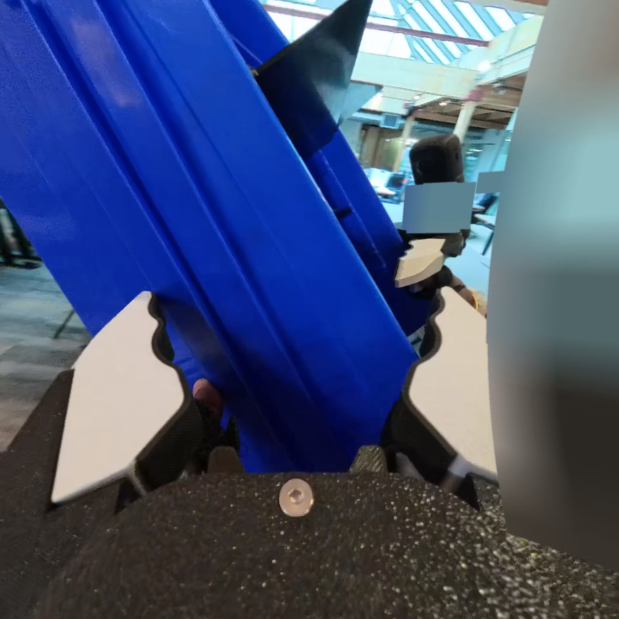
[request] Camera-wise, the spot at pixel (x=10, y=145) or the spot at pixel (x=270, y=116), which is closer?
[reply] The spot at pixel (x=270, y=116)
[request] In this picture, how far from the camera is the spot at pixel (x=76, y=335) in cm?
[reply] 203.5 centimeters
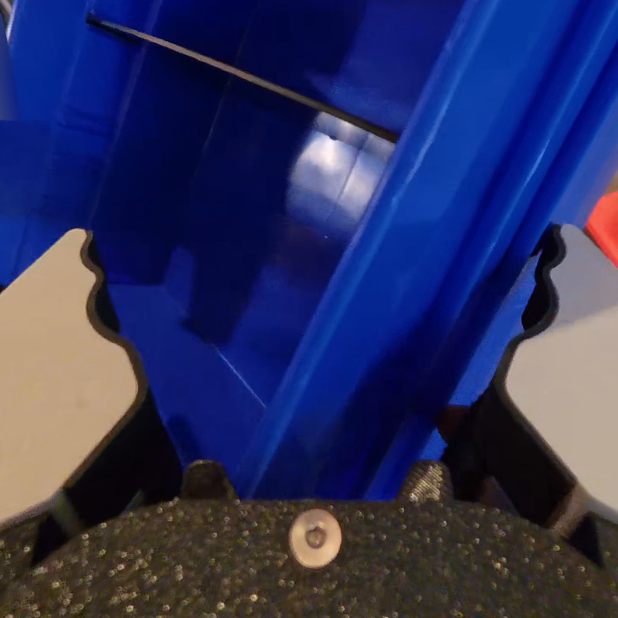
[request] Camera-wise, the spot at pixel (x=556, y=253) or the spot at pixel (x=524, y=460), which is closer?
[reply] The spot at pixel (x=524, y=460)
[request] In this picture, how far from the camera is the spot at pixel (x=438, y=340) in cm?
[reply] 10.6 centimeters
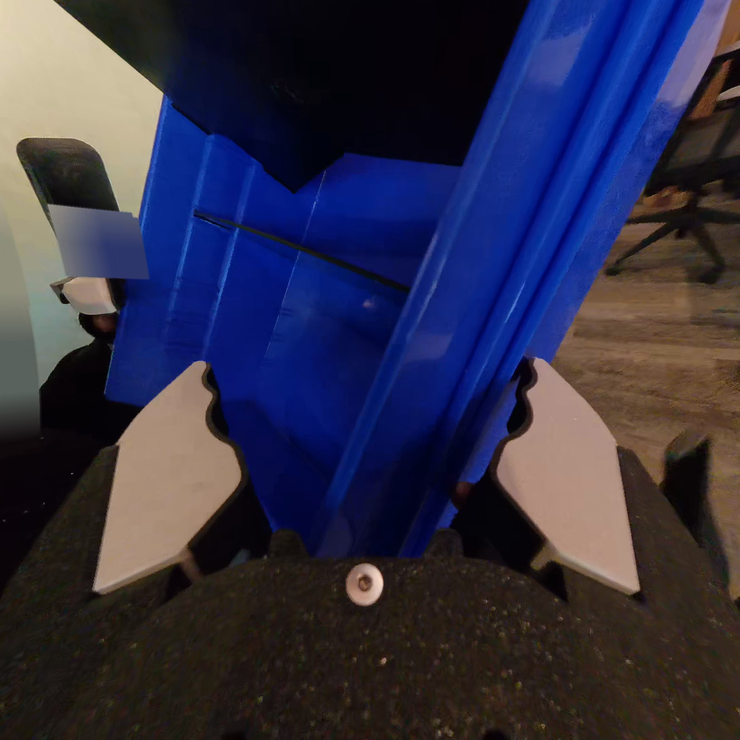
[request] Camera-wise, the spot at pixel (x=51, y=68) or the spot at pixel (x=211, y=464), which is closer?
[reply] The spot at pixel (x=211, y=464)
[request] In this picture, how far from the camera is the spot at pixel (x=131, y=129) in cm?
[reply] 78.8 centimeters
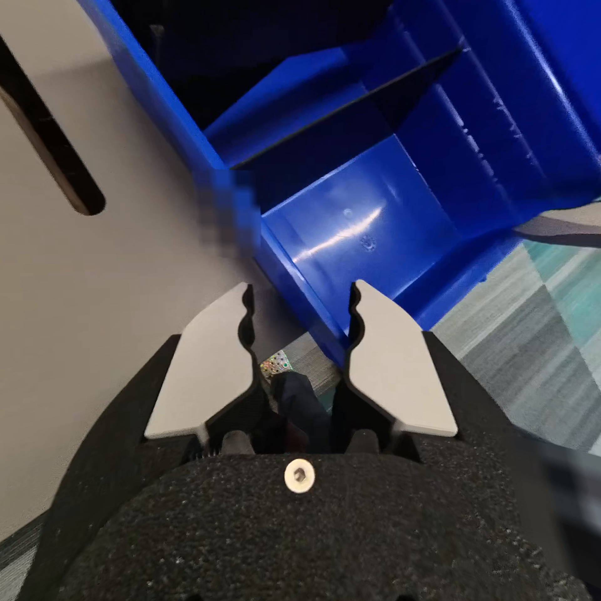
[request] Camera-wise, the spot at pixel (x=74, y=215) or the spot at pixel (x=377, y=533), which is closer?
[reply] The spot at pixel (x=377, y=533)
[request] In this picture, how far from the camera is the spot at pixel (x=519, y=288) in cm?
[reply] 137.4 centimeters
